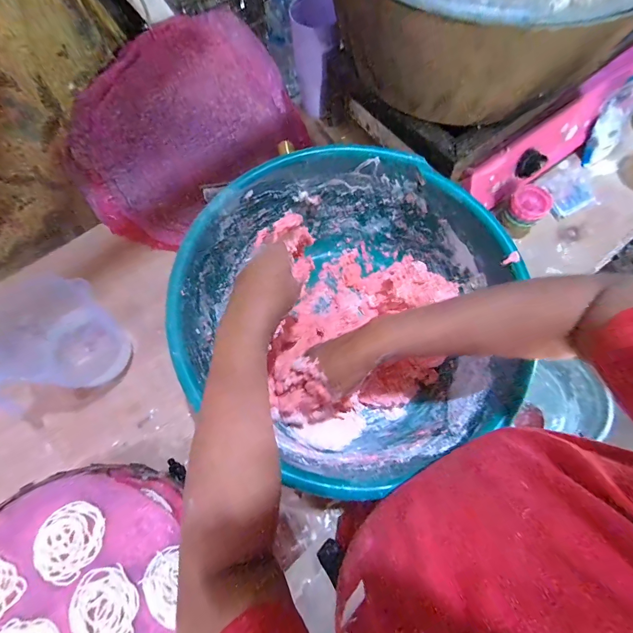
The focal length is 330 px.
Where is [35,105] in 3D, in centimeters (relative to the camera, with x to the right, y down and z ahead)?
(-42.0, -31.5, 49.5)

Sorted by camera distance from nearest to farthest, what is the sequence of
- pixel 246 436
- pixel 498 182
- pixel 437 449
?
1. pixel 246 436
2. pixel 437 449
3. pixel 498 182

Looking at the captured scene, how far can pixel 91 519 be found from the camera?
15.48 inches

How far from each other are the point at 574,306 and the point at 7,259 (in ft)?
2.879

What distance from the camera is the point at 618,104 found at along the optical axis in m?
0.617

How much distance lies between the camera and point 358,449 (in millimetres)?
447

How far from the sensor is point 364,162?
1.571 feet

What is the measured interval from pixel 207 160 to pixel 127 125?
149mm

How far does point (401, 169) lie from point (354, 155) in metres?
0.070

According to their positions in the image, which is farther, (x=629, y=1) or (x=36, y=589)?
(x=36, y=589)

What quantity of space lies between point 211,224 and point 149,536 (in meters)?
0.385

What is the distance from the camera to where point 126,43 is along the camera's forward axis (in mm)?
545

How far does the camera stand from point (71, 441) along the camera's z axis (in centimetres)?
49.3

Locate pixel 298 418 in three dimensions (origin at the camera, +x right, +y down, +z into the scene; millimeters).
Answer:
(-25, 141, 459)

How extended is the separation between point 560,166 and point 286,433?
2.469 ft

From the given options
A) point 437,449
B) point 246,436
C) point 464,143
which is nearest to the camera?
point 246,436

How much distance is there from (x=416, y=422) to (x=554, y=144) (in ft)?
1.849

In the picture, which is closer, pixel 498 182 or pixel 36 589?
pixel 36 589

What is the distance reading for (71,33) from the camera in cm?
46.5

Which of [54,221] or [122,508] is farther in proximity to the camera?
[54,221]

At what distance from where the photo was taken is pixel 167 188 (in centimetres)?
64.4

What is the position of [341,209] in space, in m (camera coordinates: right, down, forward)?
(0.042, -0.181, 0.558)

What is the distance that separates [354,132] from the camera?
0.710m
